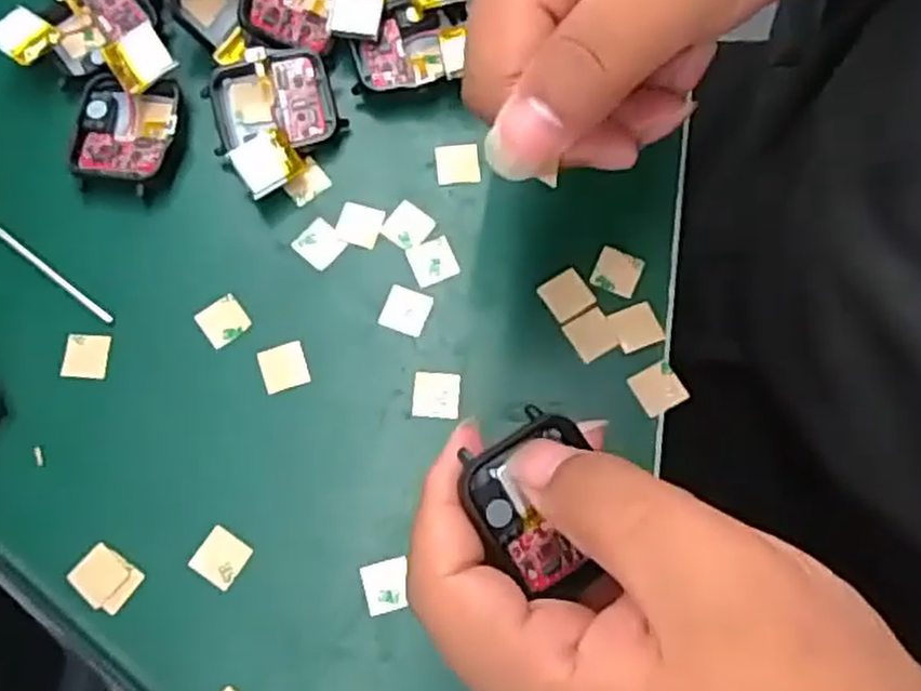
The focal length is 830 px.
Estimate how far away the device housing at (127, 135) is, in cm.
30.6
